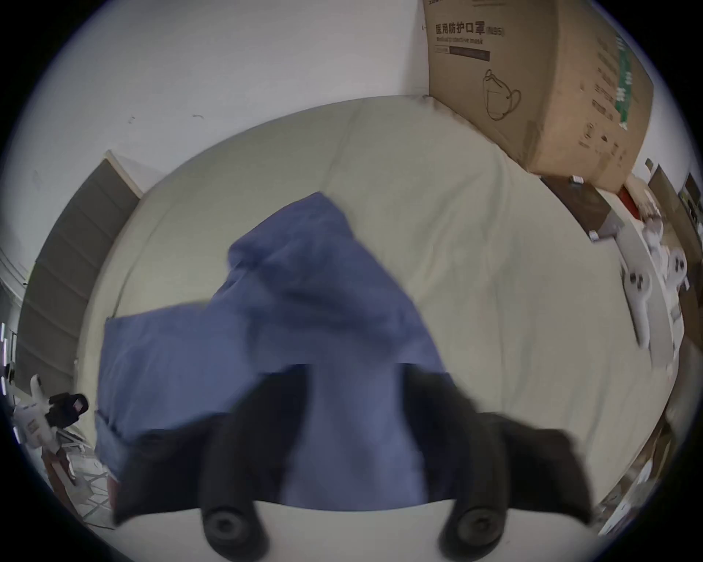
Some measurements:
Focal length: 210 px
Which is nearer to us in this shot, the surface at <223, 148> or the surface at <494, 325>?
Pretty sure it's the surface at <494, 325>.
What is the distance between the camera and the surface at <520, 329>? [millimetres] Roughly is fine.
Depth: 154 millimeters.
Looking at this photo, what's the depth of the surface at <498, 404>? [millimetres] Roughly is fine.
Somewhere near 128 millimeters.
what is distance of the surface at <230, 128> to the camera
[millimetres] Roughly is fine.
Somewhere near 601 millimeters.
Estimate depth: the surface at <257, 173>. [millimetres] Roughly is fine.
The depth is 361 millimeters.
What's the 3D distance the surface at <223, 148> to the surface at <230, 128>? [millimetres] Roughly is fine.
Close to 163 millimeters.
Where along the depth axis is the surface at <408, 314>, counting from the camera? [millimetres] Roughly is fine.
Around 175 millimeters.
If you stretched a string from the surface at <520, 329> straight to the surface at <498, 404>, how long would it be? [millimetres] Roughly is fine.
Roughly 74 millimeters in a straight line.
